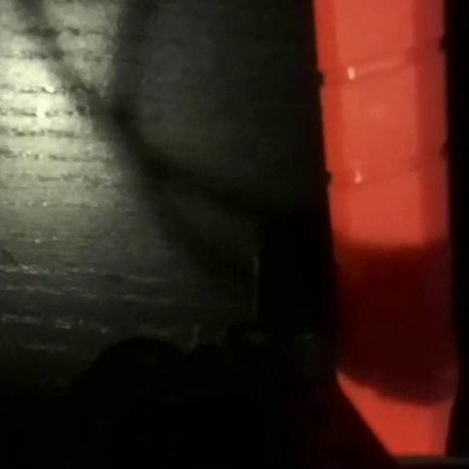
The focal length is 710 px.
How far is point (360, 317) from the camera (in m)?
0.14
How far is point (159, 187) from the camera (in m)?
0.17
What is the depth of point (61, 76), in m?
0.16
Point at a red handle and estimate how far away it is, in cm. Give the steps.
Pixel: (388, 109)
Edge pixels: (324, 159), (447, 155)
Size in the image = √((447 − 324)² + (159 − 155)²) = 123 px
Actual size ≈ 2.3 cm
Depth = focal length × actual size ÷ size in the image = 710 × 2.3 ÷ 123 = 13.3 cm
